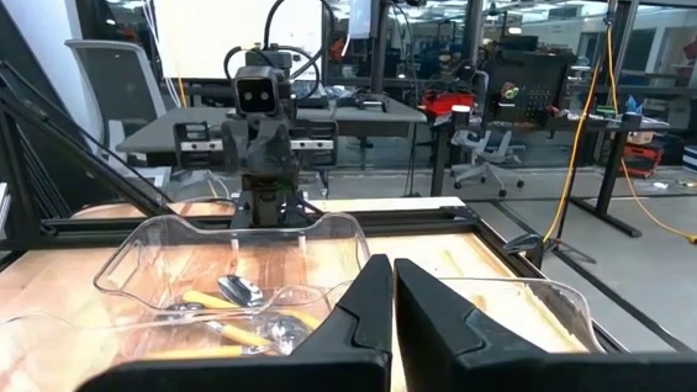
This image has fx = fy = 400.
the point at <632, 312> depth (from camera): 1.9m
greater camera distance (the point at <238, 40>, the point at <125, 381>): the point at <238, 40>
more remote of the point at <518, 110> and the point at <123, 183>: the point at <518, 110>
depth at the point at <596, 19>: 3.5m
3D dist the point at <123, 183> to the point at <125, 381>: 0.7m
